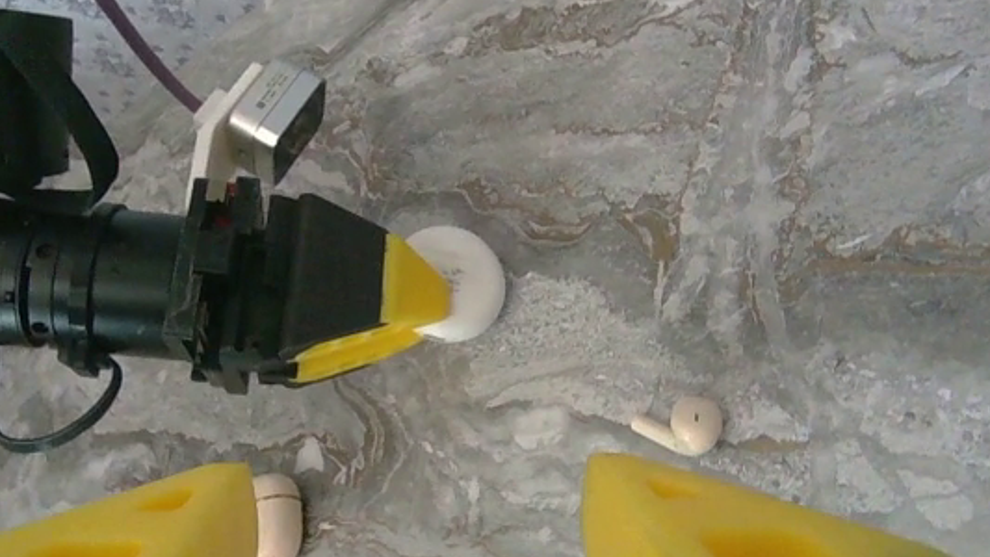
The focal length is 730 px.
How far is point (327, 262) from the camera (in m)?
0.261
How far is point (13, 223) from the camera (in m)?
0.252
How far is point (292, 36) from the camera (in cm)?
57.1
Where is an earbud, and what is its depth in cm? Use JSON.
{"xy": [691, 433], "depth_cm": 22.3}
